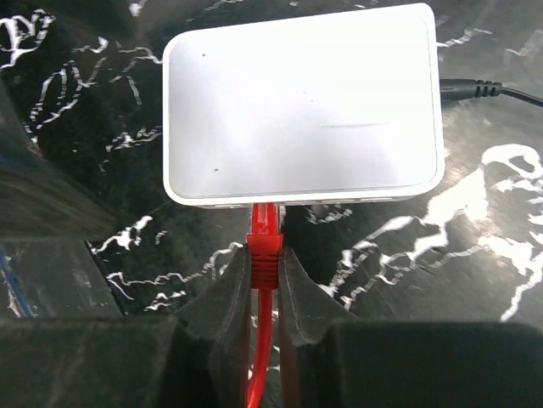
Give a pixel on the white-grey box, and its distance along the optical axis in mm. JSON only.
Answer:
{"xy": [300, 110], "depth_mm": 125}

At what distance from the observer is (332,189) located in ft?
0.409

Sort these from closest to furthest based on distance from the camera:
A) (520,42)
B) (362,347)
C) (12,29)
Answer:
1. (362,347)
2. (520,42)
3. (12,29)

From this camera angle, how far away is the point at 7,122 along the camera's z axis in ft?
0.719

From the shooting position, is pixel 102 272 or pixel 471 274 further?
pixel 102 272

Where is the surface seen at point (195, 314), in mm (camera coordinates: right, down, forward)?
(-16, 24, 79)

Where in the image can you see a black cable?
(521,93)

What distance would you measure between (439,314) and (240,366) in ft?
0.373

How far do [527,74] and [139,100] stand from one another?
0.178 meters

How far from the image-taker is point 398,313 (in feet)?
0.554

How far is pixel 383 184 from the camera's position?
119 millimetres

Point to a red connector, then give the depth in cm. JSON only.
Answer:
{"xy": [264, 242], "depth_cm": 13.7}

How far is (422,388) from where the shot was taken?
0.098 feet

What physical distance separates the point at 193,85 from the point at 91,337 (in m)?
0.115

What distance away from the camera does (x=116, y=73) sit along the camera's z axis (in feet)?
0.639

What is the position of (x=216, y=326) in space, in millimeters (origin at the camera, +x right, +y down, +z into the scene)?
(-11, 24, 72)

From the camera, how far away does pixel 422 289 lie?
16.5 centimetres

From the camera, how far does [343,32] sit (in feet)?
0.391

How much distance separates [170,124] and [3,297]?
0.610 feet

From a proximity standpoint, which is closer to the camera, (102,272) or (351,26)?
(351,26)
